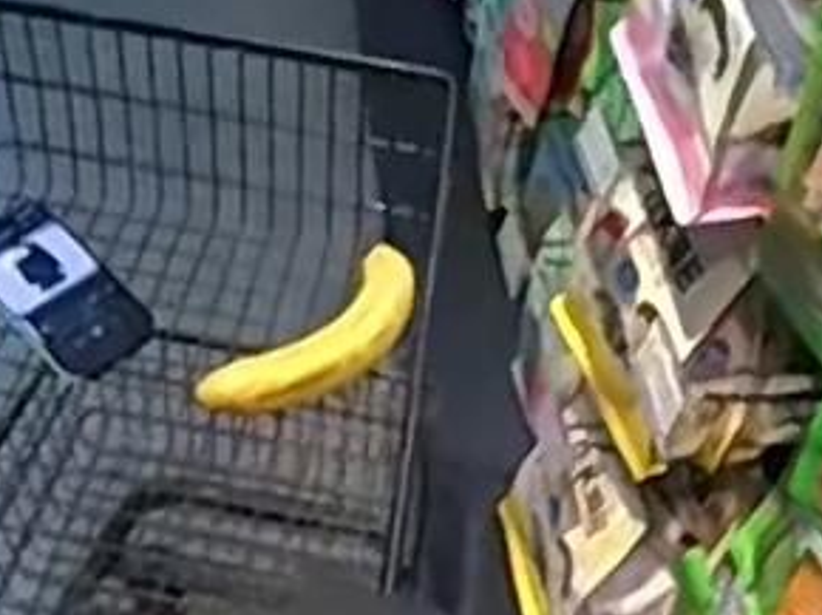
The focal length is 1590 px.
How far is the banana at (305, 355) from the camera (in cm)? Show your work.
Endpoints: (210, 412), (411, 262)
True span ~ 17.3 cm
Span in the image = sqrt((411 - 210)**2 + (412 - 262)**2) = 251 px
Distance = focal length * true span / span in the image = 1590 * 17.3 / 251 = 109.6 cm
